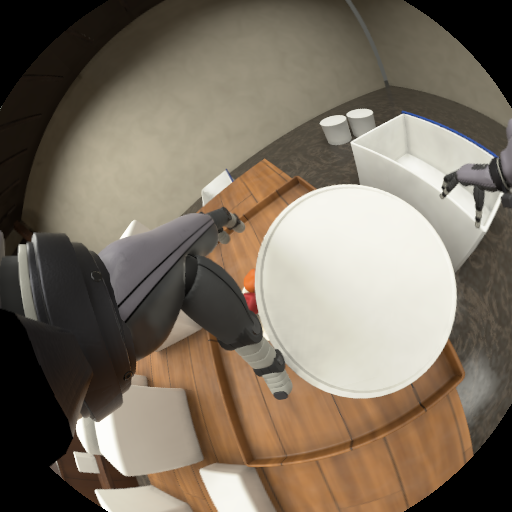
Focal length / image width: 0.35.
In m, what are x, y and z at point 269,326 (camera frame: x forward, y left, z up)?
(0.134, -0.011, -0.056)

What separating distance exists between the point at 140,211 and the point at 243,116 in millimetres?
2591

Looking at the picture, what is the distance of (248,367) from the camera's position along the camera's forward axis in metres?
0.307

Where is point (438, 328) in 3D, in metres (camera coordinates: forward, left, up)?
(0.093, -0.170, -0.068)

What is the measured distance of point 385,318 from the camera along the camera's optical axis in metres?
0.115

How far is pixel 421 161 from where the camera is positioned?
102.3 centimetres

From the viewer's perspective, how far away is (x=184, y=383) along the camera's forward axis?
0.370 metres

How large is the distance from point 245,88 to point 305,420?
11.396 feet

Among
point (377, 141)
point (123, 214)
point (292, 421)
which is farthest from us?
point (123, 214)

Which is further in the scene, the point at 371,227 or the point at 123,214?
the point at 123,214

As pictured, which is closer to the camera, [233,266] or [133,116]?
[233,266]

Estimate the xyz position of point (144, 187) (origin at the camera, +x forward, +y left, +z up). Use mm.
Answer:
(2640, 2034, 1249)

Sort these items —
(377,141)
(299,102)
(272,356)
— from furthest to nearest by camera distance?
(299,102)
(377,141)
(272,356)

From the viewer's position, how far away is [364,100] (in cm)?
209.0

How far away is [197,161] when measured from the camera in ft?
8.799

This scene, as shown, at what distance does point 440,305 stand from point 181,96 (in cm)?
330.2

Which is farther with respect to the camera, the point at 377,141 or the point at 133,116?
the point at 133,116

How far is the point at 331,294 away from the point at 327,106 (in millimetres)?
3976

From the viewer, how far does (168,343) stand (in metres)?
0.442

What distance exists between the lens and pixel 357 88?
211.4 centimetres

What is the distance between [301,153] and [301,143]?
1.090 feet

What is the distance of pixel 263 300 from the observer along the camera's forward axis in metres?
0.146

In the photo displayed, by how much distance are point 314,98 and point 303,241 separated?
148.01 inches
